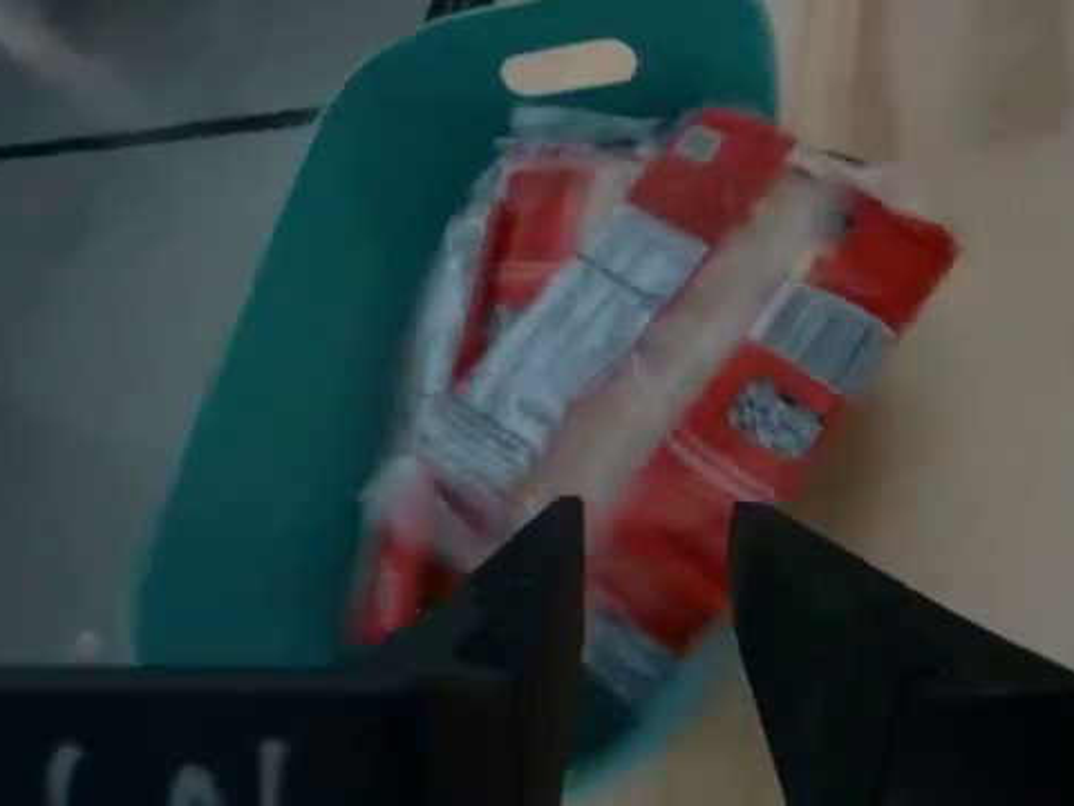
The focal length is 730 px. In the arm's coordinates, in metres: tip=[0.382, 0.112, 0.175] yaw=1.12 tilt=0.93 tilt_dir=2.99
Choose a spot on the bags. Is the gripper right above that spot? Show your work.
Bags: pixel (641, 357)
Spot straight below the gripper: (821, 702)
Error right in the image ≈ -0.028 m
Error up in the image ≈ 0.087 m
Image right, in the arm's axes = (cos(yaw), sin(yaw)) = (cos(1.12), sin(1.12)) = (0.436, 0.900)
Image up, in the arm's axes = (-sin(yaw), cos(yaw)) = (-0.900, 0.436)
Move = error right × image right + error up × image up = -0.028 × (0.436, 0.900) + 0.087 × (-0.900, 0.436) = (-0.091, 0.013) m
Target = tip + move = (0.382, 0.112) + (-0.091, 0.013) = (0.291, 0.125) m
Distance to move = √((-0.091)² + 0.013²) = 0.092 m
Lined up (within 0.02 m)? 0.092 ≥ 0.02, so no
